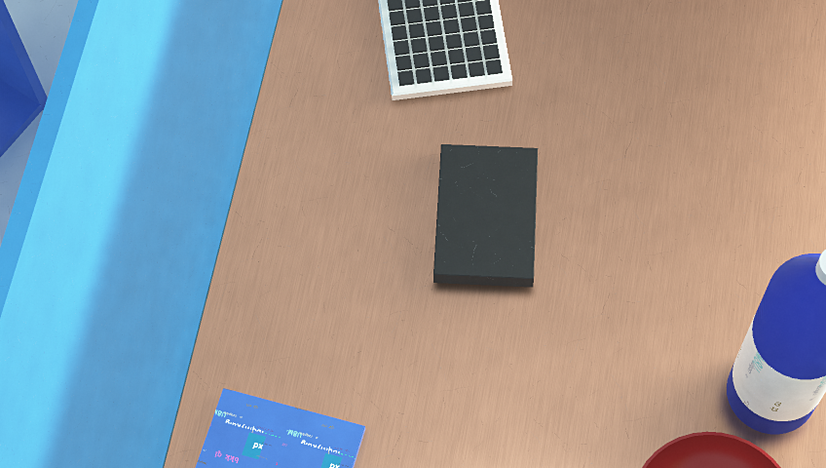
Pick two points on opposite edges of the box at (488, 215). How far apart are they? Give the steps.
True size ≈ 9.9 cm
Edges: (438, 213), (535, 217)
Size in the image = √((535 - 438)² + (217 - 213)²) = 97 px
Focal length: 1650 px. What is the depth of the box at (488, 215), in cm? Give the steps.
Depth = focal length × true size / size in the image = 1650 × 9.9 / 97 = 168.4 cm
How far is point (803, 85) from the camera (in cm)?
176.2
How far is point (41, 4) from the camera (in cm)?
266.5
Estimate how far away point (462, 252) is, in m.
1.66
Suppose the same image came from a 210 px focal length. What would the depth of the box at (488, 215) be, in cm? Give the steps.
Depth = focal length × true size / size in the image = 210 × 9.9 / 97 = 21.4 cm
